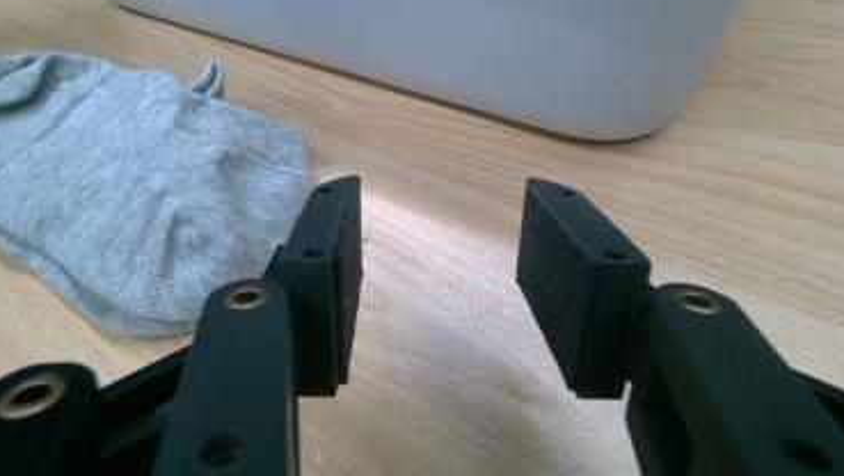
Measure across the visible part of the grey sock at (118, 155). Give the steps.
Physical size ≈ 8.0 cm
Edges: (33, 267), (176, 80)
Size in pixels = √((176 - 33)² + (267 - 80)²) = 235 px
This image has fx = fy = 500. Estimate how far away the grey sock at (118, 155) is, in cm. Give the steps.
Depth = focal length · physical size / size in pixels = 500 · 8.0 / 235 = 17.0 cm
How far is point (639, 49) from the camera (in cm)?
12.8
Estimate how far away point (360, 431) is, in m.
0.12
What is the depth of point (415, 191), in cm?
16.0
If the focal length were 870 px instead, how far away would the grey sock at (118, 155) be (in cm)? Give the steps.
Depth = focal length · physical size / size in pixels = 870 · 8.0 / 235 = 29.6 cm
